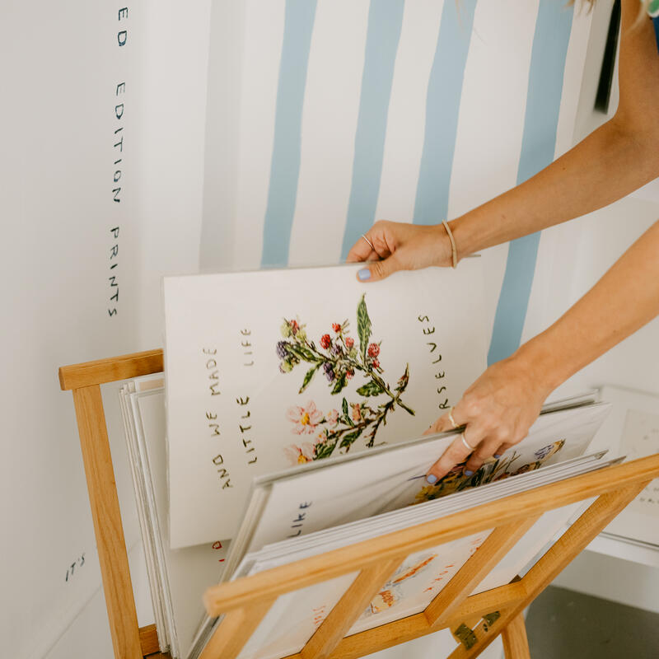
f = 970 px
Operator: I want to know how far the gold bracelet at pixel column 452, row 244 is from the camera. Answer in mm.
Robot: 1203 mm.
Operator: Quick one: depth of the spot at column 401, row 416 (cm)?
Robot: 116.4 cm.
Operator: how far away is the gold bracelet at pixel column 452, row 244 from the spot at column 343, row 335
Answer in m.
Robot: 0.195 m.
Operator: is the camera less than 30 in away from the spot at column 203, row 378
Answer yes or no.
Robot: No.
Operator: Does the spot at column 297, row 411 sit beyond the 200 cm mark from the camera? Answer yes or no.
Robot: No.
